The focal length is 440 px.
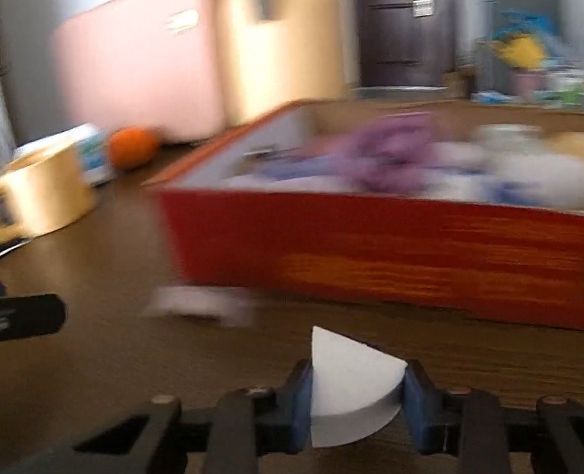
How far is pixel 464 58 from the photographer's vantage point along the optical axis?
4048 mm

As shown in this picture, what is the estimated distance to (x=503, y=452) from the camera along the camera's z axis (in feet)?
0.205

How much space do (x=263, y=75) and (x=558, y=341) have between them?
1.287 ft

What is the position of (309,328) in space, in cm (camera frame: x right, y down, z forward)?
(0.9, 4.9, 23.4)

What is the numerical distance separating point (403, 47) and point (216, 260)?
15.289ft

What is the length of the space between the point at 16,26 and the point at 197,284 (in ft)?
14.584

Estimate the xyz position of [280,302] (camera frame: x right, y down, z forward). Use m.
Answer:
(-0.007, 0.038, 0.256)

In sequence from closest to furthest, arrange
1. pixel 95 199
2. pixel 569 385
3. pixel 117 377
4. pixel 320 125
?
pixel 569 385 → pixel 117 377 → pixel 320 125 → pixel 95 199

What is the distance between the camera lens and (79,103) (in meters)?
0.614

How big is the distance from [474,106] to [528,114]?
5.0 cm

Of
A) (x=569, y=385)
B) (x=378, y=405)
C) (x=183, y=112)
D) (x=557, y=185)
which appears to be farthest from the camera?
(x=183, y=112)

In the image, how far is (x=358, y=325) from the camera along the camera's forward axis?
22.9 centimetres

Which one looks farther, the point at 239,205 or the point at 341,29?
the point at 341,29

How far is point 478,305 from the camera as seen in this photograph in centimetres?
20.9

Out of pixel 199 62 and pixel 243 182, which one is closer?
pixel 243 182

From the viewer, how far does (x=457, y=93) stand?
360.0 cm

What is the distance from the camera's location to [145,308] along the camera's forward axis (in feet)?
0.902

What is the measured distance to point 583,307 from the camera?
0.599ft

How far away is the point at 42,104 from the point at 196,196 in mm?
4245

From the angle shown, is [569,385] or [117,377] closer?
[569,385]

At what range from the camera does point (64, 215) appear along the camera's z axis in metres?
0.426

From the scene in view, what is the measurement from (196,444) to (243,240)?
168mm

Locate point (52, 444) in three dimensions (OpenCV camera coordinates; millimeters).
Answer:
(-127, 101, 183)
